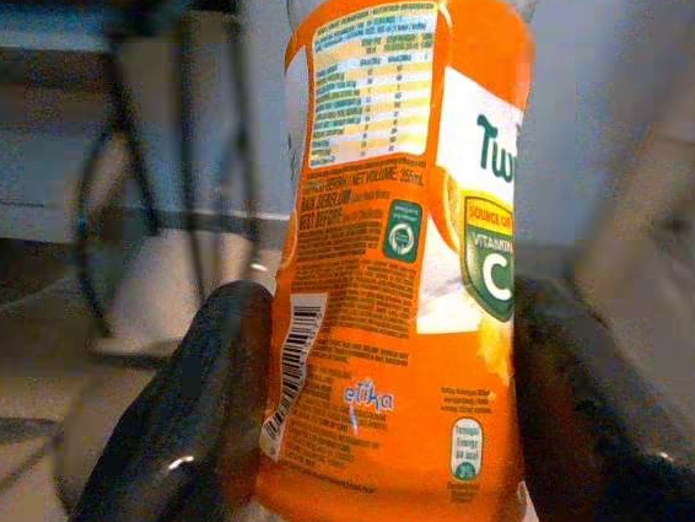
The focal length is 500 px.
[INFO] the surface at 590,129 or the orange label at 400,210 nearer camera: The orange label at 400,210.
[INFO] the surface at 522,48 depth (from camera): 8.6 centimeters.
[INFO] depth at the surface at 477,517: 7.0 centimeters.
[INFO] the surface at 247,238 observed depth: 104.1 centimeters.
[INFO] range to the surface at 402,89: 7.5 centimeters.
